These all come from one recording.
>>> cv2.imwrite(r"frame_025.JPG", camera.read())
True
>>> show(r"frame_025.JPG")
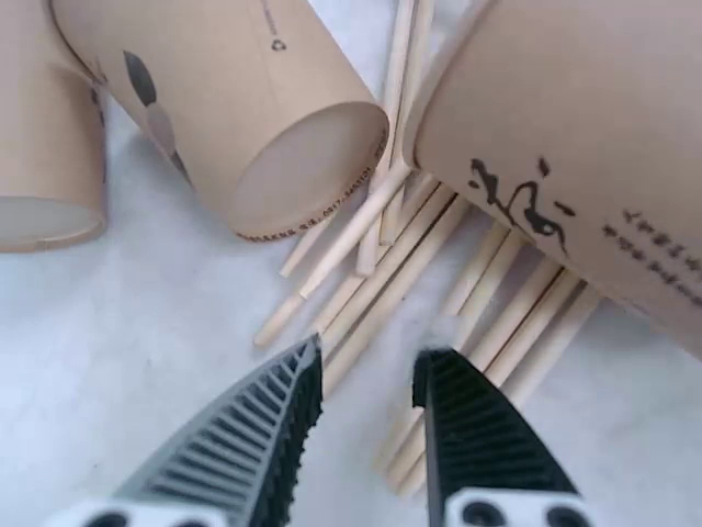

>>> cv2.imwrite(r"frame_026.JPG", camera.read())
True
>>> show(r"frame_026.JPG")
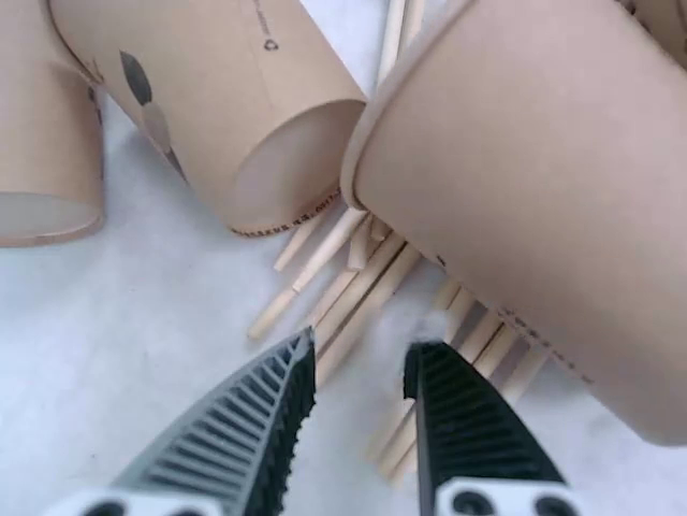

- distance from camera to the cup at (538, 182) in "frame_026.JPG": 0.09 m
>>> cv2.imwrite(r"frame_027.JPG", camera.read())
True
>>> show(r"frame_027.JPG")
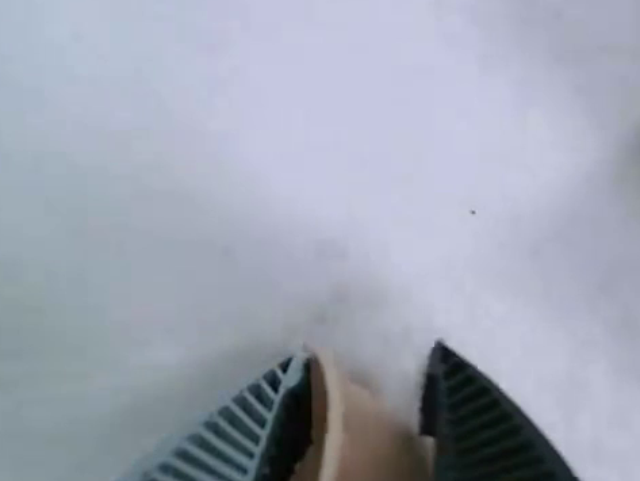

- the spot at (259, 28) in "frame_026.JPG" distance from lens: 0.12 m
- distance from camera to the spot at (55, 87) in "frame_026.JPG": 0.15 m
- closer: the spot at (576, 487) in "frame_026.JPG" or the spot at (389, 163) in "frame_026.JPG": The spot at (389, 163) in "frame_026.JPG"
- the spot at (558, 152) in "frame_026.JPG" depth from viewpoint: 0.08 m
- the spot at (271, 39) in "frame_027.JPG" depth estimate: 0.12 m
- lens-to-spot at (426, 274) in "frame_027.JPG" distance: 0.13 m
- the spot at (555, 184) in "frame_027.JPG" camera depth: 0.12 m
